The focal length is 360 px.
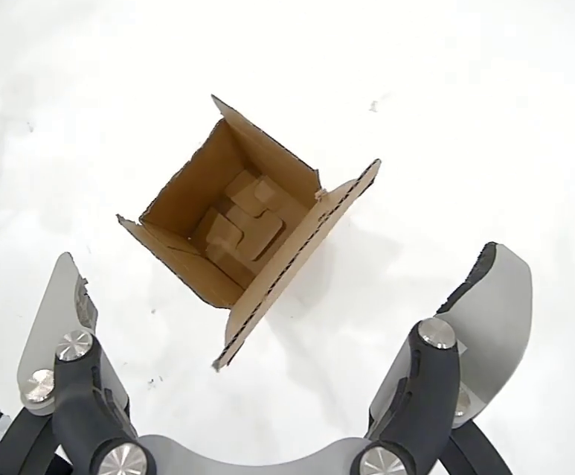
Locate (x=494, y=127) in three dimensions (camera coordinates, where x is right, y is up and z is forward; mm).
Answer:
(149, 79, 261)

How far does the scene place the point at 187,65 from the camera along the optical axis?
0.311 meters

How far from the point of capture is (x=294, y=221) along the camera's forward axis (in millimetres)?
266

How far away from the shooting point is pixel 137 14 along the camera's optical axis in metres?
0.328

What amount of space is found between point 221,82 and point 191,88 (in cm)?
2.7

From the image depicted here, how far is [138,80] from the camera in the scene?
1.038 ft

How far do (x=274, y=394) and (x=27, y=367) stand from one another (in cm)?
19.7

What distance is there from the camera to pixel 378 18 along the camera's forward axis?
0.948ft

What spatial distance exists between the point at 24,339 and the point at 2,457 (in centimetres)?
27.8

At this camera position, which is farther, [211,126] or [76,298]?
[211,126]

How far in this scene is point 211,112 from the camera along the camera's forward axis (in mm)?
300

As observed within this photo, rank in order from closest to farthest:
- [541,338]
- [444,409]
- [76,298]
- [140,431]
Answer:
[444,409]
[76,298]
[541,338]
[140,431]

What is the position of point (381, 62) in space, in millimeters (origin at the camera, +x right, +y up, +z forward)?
(73, 138, 283)

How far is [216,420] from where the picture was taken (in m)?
0.262

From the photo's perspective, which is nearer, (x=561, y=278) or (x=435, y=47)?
(x=561, y=278)

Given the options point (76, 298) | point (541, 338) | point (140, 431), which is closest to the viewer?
point (76, 298)

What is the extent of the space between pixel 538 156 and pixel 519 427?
18.3 cm

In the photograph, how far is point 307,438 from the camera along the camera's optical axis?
251mm

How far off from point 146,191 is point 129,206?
0.74 inches

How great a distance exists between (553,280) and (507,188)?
2.68 inches

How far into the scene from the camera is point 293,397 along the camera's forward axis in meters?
0.256

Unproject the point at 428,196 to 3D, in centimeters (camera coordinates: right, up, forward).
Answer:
(10.0, 2.8, 26.2)
